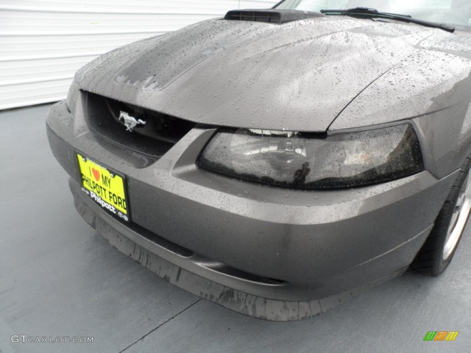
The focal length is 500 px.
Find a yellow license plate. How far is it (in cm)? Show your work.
Location: (104, 187)
Endpoints: (77, 153), (130, 218)
Span in pixels = sqrt((130 - 77)^2 + (218 - 153)^2) = 84 px
True span ≈ 28.2 cm
Depth = focal length * true span / span in pixels = 500 * 28.2 / 84 = 167.9 cm
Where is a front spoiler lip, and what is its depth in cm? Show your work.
Location: (205, 284)
Endpoints: (76, 207), (347, 300)
Span in pixels = sqrt((347 - 76)^2 + (300 - 207)^2) = 287 px
True span ≈ 90.9 cm
Depth = focal length * true span / span in pixels = 500 * 90.9 / 287 = 158.4 cm
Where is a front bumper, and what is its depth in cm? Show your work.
Location: (251, 227)
Endpoints: (73, 190), (412, 258)
Span in pixels = sqrt((412 - 73)^2 + (258 - 190)^2) = 346 px
True span ≈ 101.3 cm
Depth = focal length * true span / span in pixels = 500 * 101.3 / 346 = 146.4 cm
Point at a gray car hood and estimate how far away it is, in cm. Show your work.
Location: (256, 71)
Endpoints: (78, 82), (449, 34)
Span in pixels = sqrt((449 - 78)^2 + (82 - 34)^2) = 374 px
True span ≈ 121.0 cm
Depth = focal length * true span / span in pixels = 500 * 121.0 / 374 = 161.8 cm
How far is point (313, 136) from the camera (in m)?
1.423
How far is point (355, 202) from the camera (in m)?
1.386
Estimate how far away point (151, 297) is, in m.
1.856
